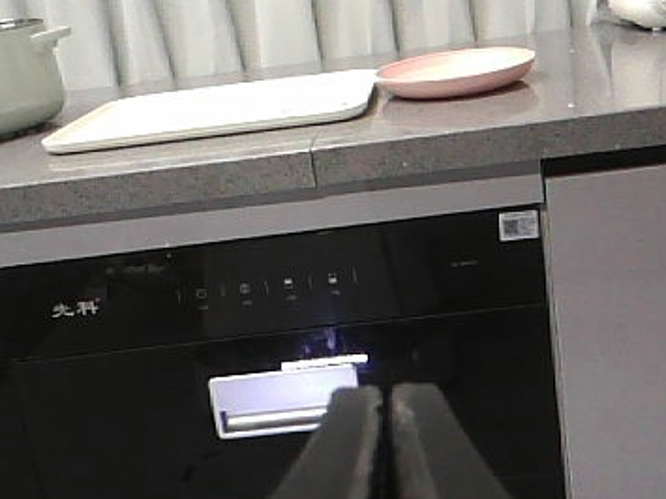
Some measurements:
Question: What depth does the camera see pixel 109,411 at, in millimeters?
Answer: Around 1063 mm.

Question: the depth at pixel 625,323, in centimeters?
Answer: Roughly 97 cm.

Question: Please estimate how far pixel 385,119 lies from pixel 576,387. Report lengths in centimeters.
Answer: Around 36 cm.

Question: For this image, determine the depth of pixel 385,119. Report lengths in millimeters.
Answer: Close to 1007 mm.

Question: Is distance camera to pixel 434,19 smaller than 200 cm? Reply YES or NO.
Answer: YES.

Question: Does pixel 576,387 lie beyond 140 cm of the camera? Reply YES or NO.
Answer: NO.

